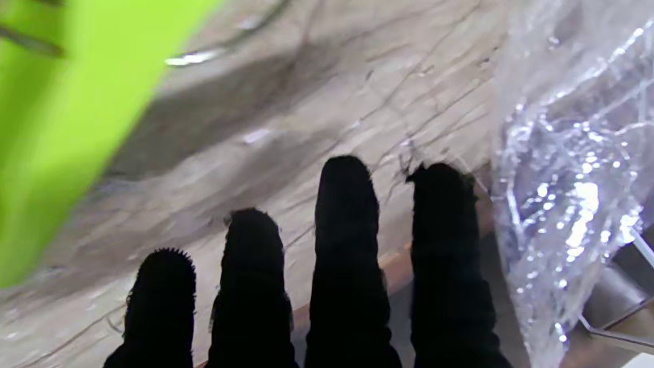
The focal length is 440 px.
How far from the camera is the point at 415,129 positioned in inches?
9.04

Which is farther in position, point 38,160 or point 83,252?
point 83,252

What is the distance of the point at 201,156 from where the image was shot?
5.71 inches

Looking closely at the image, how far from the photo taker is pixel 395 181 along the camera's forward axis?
0.951ft

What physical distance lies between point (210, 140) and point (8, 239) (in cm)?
6.6

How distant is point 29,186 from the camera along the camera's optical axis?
0.076 m

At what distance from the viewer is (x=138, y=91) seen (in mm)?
72

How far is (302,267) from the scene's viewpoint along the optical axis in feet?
1.119

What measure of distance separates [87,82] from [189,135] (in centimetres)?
6.8

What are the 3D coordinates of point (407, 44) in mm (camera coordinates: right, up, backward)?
(29, 49, -157)

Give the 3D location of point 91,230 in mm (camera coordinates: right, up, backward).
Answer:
(-79, -16, -146)

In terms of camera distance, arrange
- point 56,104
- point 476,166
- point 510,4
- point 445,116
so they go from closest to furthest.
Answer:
point 56,104
point 510,4
point 445,116
point 476,166

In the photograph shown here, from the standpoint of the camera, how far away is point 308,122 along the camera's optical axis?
0.536 feet

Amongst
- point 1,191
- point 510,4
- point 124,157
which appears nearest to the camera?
point 1,191

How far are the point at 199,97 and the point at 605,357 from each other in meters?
0.527

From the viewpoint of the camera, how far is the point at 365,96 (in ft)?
0.563

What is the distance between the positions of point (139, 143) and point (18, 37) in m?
0.050

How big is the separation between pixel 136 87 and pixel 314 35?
2.65 inches

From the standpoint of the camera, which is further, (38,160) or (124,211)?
(124,211)

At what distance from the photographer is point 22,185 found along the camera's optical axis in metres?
0.077

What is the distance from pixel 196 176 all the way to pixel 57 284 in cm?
7.0

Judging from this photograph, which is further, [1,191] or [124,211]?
[124,211]

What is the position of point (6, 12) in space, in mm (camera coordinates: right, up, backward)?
(-56, 30, -76)
